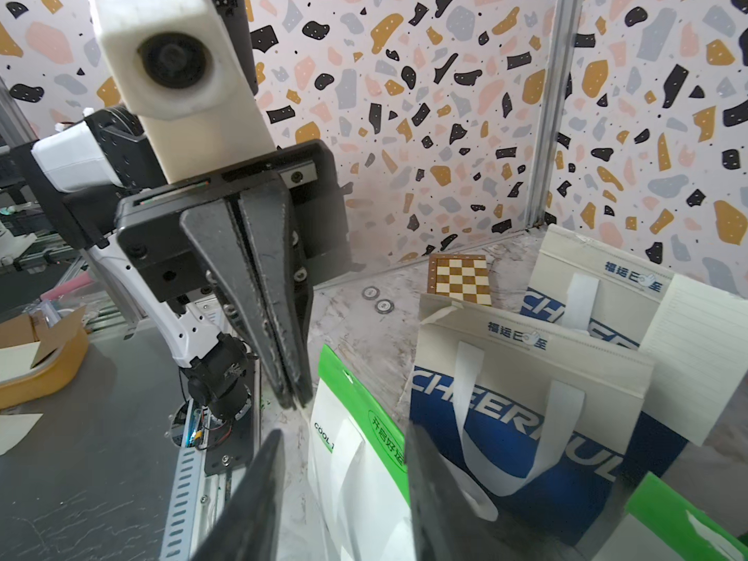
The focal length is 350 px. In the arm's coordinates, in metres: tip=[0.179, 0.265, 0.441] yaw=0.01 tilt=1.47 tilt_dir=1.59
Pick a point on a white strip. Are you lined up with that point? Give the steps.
White strip: at (564, 410)
Spot straight below the gripper: below the picture
Offset right in the picture ≈ 0.168 m
Offset up in the picture ≈ 0.137 m
Picture right, in the arm's axes = (cos(yaw), sin(yaw)) = (cos(0.01), sin(0.01)) = (1.000, 0.010)
Picture up, in the arm's axes = (-sin(yaw), cos(yaw)) = (-0.010, 1.000)
Move = offset right × picture right + offset up × picture up = 0.168 × (1.000, 0.010) + 0.137 × (-0.010, 1.000) = (0.167, 0.139) m
New position = tip + move = (0.179, 0.265) + (0.167, 0.139) = (0.346, 0.404) m
Length of the move = √(0.167² + 0.139²) = 0.217 m
Lined up (within 0.02 m)? 0.217 ≥ 0.02, so no
